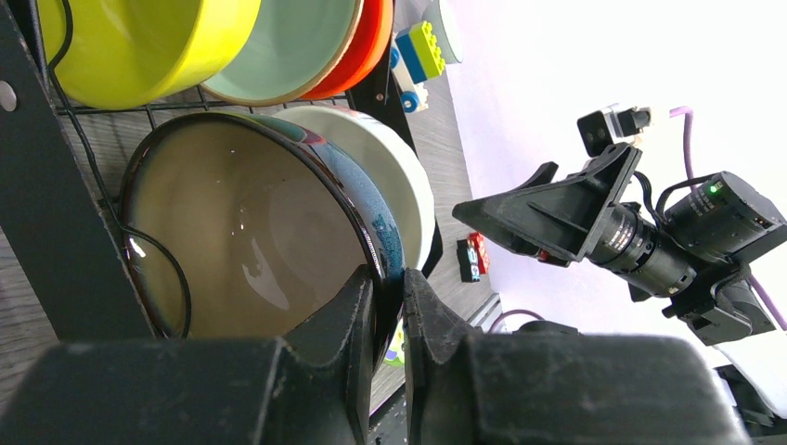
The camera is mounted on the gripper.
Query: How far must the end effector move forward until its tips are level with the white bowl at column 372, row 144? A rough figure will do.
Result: For the fingertips to be even with the white bowl at column 372, row 144, the arm must advance 6 centimeters.
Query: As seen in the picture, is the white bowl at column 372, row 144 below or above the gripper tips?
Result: The white bowl at column 372, row 144 appears above the gripper tips in the picture.
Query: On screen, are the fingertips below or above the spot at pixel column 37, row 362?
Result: In the image, the fingertips are above the spot at pixel column 37, row 362.
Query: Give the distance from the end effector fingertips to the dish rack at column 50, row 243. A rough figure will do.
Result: Measured at the fingertips, my distance to the dish rack is 11 centimeters.
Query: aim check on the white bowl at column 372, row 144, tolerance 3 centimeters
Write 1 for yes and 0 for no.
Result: 1
